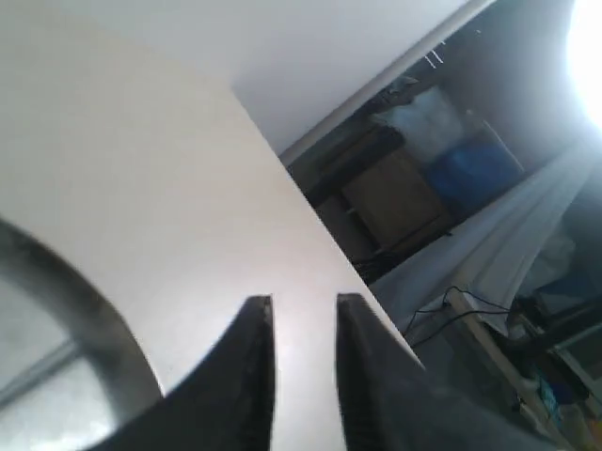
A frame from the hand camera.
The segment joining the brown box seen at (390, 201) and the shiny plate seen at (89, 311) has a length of 2.002 m.
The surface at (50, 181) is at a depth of 0.307 m.
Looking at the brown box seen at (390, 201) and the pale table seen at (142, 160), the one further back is the brown box.
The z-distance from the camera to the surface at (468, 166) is 2.052 m.
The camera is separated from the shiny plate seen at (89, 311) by 0.265 m.
